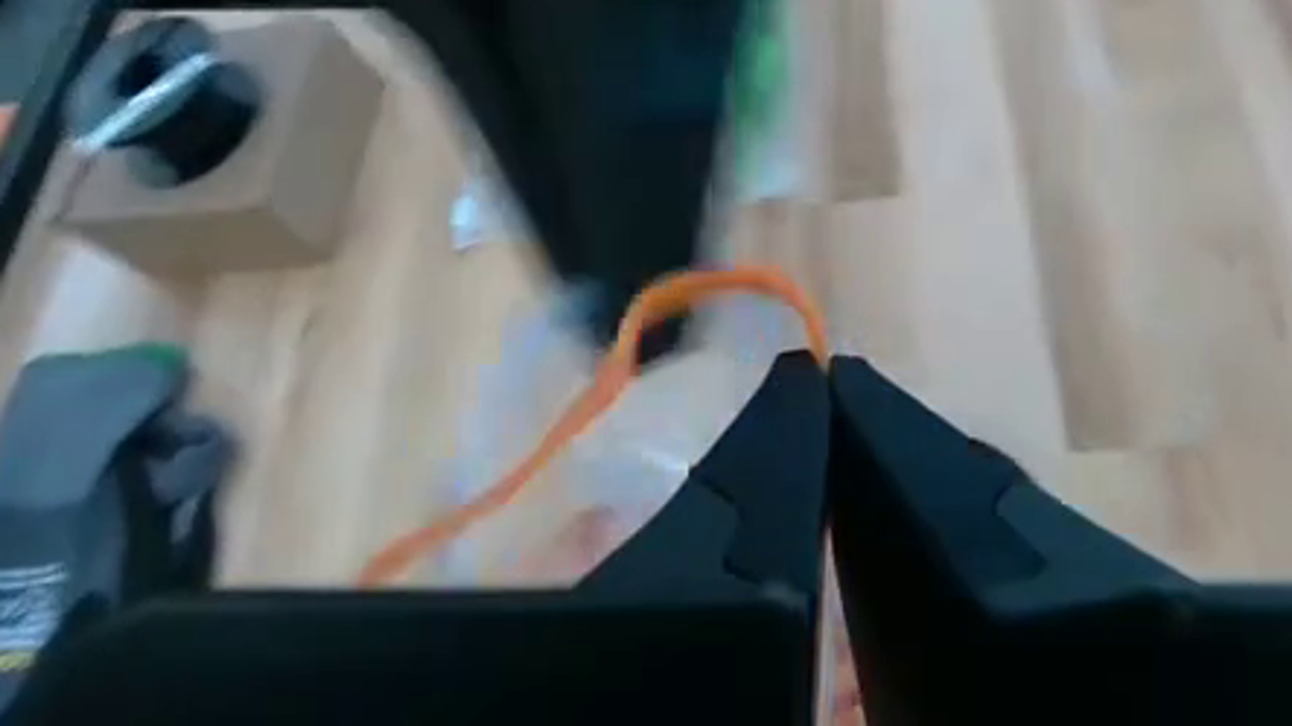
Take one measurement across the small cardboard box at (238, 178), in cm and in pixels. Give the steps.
Physical size ≈ 13.8 cm
Opposite edges: (147, 270), (360, 58)
Size in the image = sqrt((360 - 147)^2 + (270 - 58)^2) = 301 px
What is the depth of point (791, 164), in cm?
39.5
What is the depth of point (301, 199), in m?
0.412
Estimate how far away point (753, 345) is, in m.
0.358
